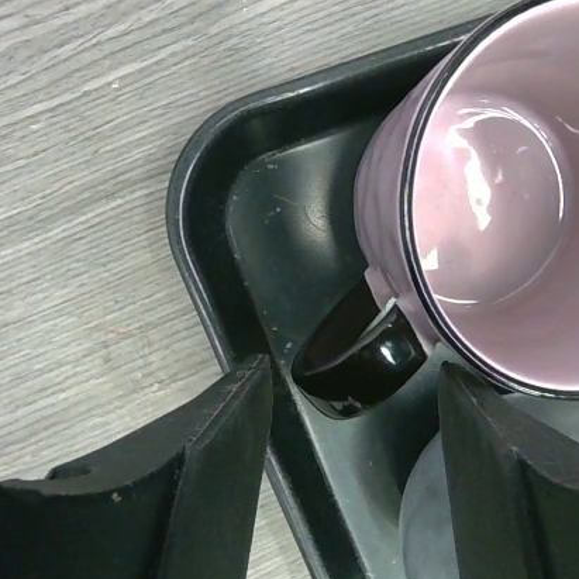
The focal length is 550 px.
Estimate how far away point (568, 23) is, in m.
0.117
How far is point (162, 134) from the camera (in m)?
0.180
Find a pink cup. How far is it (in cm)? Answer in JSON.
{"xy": [565, 197], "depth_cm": 17.9}
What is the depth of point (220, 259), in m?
0.181
